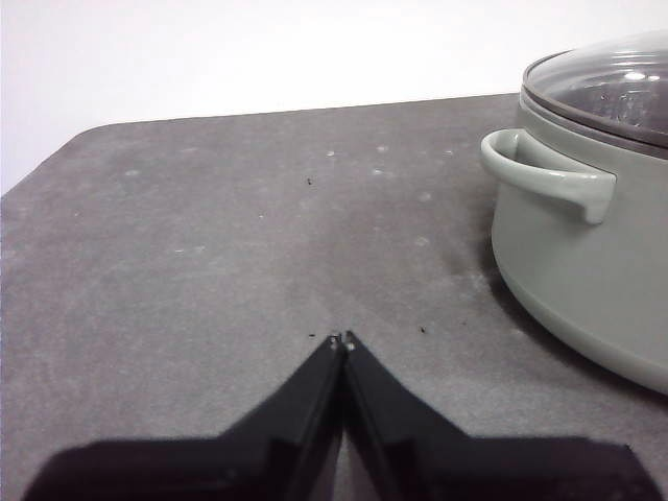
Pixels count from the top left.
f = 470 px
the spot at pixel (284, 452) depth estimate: 6.3 cm.
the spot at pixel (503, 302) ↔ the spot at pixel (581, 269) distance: 9.4 cm.
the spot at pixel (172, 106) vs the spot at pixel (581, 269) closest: The spot at pixel (581, 269).
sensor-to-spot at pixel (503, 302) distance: 32.8 cm.
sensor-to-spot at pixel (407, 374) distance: 28.0 cm.
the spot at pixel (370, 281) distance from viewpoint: 35.9 cm.
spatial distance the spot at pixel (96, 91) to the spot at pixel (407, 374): 66.1 cm.
